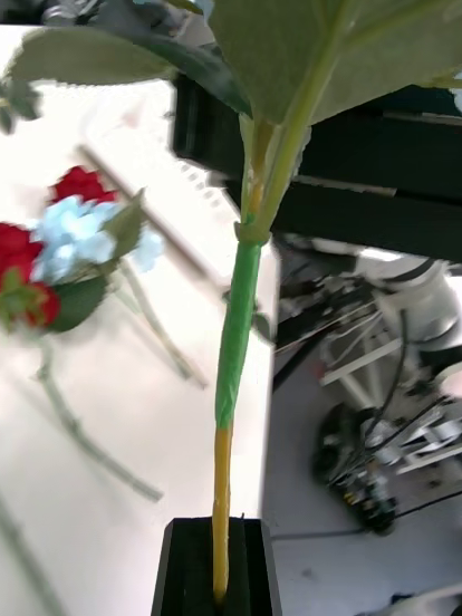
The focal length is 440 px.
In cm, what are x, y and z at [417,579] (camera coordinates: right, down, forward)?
(114.0, 166.3, 265.5)

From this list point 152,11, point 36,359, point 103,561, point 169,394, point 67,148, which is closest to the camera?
point 103,561

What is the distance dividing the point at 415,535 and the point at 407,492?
36.0cm

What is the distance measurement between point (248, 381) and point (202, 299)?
6.21 inches

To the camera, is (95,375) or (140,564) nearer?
(140,564)

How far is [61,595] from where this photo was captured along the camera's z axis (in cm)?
32.7

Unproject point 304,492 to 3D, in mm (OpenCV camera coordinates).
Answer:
(362, 920, 2167)

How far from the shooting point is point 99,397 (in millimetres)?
459

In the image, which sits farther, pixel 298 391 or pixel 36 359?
pixel 298 391

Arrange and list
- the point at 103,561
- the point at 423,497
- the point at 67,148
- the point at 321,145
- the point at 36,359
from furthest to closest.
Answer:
the point at 423,497, the point at 67,148, the point at 36,359, the point at 103,561, the point at 321,145

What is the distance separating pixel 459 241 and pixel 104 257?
14.54 inches

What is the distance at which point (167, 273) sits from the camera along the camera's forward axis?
70.6 cm

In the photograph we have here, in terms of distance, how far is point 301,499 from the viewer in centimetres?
211.9

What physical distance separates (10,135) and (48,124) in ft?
0.336

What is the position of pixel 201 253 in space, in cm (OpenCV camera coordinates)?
(-5.1, -9.3, 75.5)

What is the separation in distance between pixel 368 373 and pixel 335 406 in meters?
0.776

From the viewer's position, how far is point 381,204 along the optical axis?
0.503 ft

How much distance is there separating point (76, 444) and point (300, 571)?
5.864 feet

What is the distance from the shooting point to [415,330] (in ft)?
1.453

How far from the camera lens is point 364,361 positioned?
301.3cm

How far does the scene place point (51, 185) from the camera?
54.8 cm

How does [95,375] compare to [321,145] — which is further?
[95,375]

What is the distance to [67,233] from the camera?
16.96 inches
